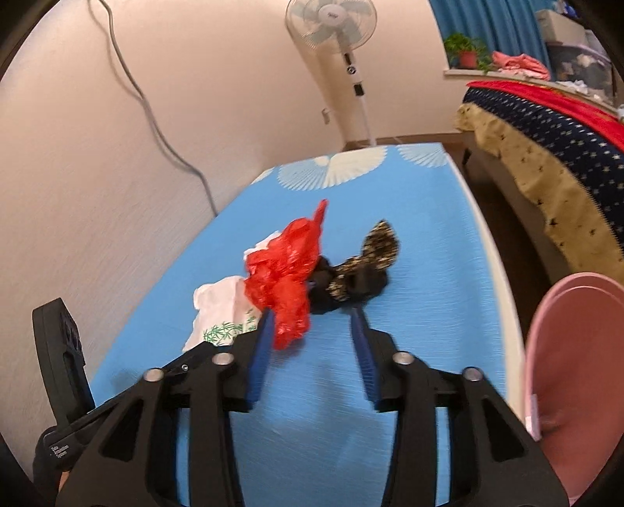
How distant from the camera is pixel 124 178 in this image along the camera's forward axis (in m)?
0.275

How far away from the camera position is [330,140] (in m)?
1.179

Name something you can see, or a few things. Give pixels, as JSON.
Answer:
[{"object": "pale pink bin", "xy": [577, 351]}]

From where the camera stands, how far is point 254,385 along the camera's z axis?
0.237ft

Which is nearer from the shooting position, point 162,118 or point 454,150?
point 162,118

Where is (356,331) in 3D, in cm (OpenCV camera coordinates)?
(2.0, 3.4, 10.4)

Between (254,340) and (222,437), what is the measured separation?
0.047m

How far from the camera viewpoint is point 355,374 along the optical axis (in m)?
0.164

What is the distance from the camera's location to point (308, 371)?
0.582 ft

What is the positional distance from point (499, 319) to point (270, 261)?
0.201 meters

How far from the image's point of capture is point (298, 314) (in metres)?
0.166

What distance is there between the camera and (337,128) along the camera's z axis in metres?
1.327

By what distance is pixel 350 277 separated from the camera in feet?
0.666

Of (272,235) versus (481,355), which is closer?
(481,355)

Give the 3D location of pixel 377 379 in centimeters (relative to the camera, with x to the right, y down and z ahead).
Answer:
(2.2, 4.1, 7.0)

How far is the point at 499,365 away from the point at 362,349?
0.119 m

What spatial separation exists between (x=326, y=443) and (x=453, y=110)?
164.5 cm

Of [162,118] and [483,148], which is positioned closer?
[162,118]
